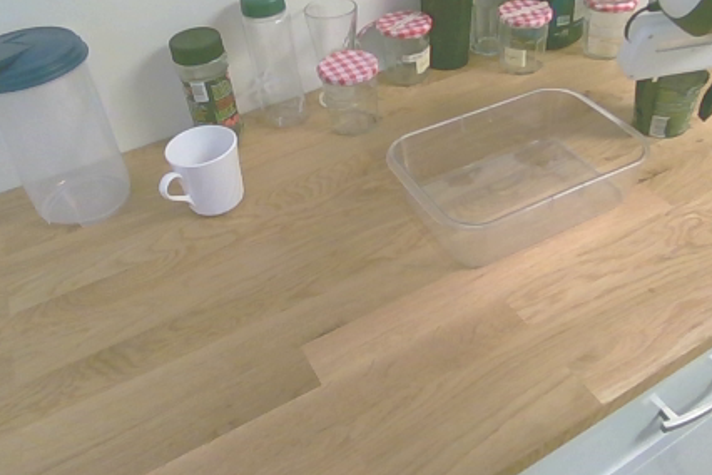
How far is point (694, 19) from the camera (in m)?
0.584
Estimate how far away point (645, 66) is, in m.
0.763
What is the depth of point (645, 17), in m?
0.731
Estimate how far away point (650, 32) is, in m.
0.729
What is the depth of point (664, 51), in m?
0.752
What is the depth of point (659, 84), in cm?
79.8
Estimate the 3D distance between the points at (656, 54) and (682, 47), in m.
0.032
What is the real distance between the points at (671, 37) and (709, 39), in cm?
5.3
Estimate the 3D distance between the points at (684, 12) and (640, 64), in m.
0.175
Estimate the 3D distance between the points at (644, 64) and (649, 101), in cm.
7.2
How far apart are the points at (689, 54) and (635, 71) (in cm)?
6.4
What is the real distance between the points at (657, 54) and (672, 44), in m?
0.020
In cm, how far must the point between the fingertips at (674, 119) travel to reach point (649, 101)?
7.4
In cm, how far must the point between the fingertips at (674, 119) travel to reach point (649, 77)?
10.9
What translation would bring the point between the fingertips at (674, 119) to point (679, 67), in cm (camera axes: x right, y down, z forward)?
-3.2, -5.6, -9.0
